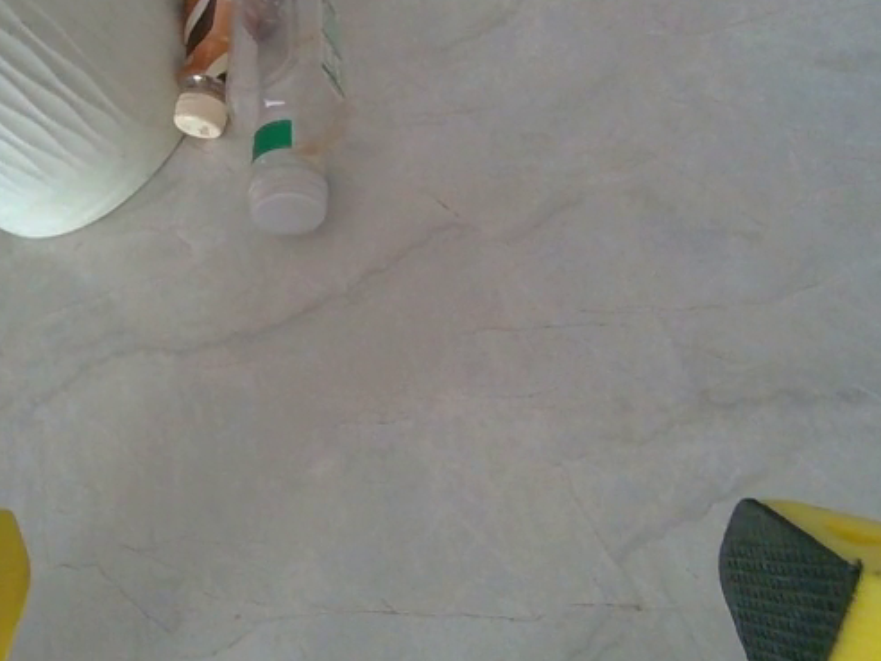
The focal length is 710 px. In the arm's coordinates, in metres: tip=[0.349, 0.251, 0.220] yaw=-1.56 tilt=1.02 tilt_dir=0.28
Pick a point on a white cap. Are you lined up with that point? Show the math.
White cap: pixel (289, 201)
Going straight down, the gripper lands at: (596, 621)
Offset right in the image ≈ -0.114 m
Offset up in the image ≈ 0.193 m
Image right, in the arm's axes = (cos(yaw), sin(yaw)) = (cos(-1.56), sin(-1.56)) = (0.011, -1.000)
Image up, in the arm's axes = (-sin(yaw), cos(yaw)) = (1.000, 0.011)
Move = offset right × image right + offset up × image up = -0.114 × (0.011, -1.000) + 0.193 × (1.000, 0.011) = (0.192, 0.116) m
Target = tip + move = (0.349, 0.251) + (0.192, 0.116) = (0.541, 0.367) m
Length of the move = √(0.192² + 0.116²) = 0.224 m
Lined up (within 0.02 m)? 0.224 ≥ 0.02, so no
